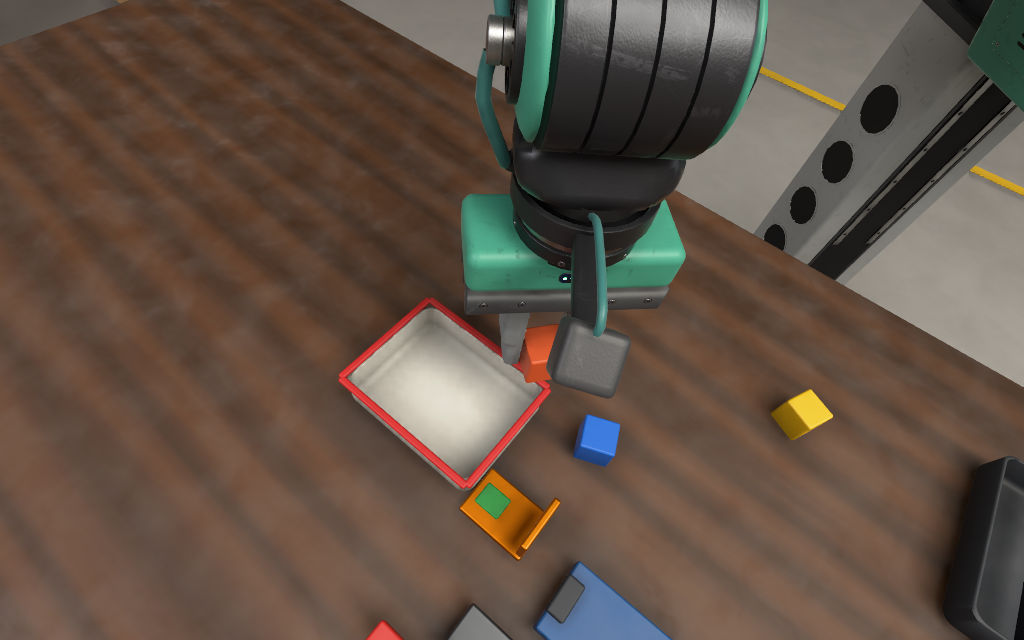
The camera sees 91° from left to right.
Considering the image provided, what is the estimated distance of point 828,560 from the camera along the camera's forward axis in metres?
0.385

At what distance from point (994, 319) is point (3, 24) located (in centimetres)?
382.0

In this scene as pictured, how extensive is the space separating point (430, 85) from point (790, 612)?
66.9 cm

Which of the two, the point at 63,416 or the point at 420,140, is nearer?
the point at 63,416

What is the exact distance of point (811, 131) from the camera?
211.4cm

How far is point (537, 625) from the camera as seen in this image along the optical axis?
1.084 ft

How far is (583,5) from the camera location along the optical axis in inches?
5.71

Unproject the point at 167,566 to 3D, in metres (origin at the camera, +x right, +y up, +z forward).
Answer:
(-0.235, -0.169, 0.345)

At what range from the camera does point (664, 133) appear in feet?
0.560

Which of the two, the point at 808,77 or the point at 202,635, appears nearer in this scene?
the point at 202,635

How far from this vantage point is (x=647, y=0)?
0.147 metres

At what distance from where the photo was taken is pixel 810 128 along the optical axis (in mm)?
2124

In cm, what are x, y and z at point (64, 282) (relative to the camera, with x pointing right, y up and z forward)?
(-40.4, 3.4, 45.5)

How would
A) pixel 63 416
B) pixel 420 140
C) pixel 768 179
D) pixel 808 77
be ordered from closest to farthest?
pixel 63 416
pixel 420 140
pixel 768 179
pixel 808 77

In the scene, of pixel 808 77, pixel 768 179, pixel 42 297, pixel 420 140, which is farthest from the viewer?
pixel 808 77

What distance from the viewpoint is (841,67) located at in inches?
94.86

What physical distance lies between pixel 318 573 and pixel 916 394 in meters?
0.537

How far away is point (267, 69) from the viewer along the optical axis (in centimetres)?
64.6

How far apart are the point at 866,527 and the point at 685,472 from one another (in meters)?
0.146

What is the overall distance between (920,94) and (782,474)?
589 mm

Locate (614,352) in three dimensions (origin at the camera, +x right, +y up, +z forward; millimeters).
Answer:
(36, -11, 177)

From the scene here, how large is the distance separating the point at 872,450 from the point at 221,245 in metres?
0.626

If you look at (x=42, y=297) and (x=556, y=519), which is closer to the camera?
(x=556, y=519)
